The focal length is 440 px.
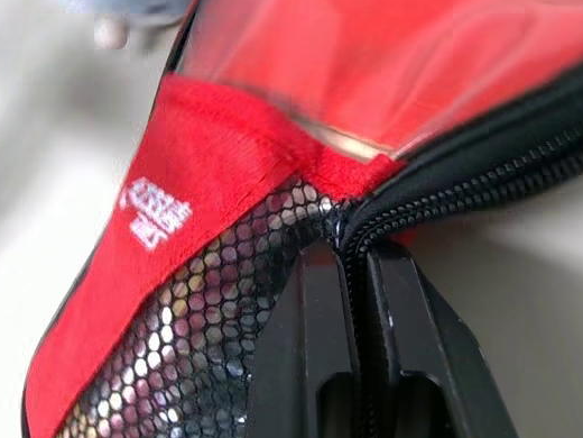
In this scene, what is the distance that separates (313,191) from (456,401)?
0.055 m

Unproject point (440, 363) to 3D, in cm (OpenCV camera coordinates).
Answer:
(2.1, 2.0, 6.2)

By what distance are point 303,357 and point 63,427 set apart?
0.098 m

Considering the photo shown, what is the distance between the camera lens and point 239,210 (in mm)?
107

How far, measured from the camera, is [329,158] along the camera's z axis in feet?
0.337

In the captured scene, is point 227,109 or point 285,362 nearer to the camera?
point 285,362

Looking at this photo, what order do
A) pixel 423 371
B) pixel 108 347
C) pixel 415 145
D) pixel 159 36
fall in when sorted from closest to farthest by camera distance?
pixel 423 371, pixel 415 145, pixel 108 347, pixel 159 36

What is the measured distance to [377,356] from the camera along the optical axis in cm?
6.8

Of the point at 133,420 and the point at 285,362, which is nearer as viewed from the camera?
the point at 285,362

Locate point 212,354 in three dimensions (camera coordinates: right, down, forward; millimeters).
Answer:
(-18, 31, 102)

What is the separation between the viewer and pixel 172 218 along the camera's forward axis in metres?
0.117

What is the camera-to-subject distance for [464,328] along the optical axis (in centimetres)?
6.7

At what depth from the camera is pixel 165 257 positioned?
0.377ft

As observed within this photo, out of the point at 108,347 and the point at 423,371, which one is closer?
the point at 423,371

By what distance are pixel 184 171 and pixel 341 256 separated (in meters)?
0.057

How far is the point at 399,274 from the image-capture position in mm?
73

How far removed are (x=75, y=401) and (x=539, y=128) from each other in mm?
131

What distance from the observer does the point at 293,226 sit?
101mm

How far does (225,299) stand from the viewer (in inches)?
4.08

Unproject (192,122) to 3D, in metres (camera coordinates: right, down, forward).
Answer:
(-0.027, -0.027, 0.123)

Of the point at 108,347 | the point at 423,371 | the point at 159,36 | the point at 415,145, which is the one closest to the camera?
the point at 423,371
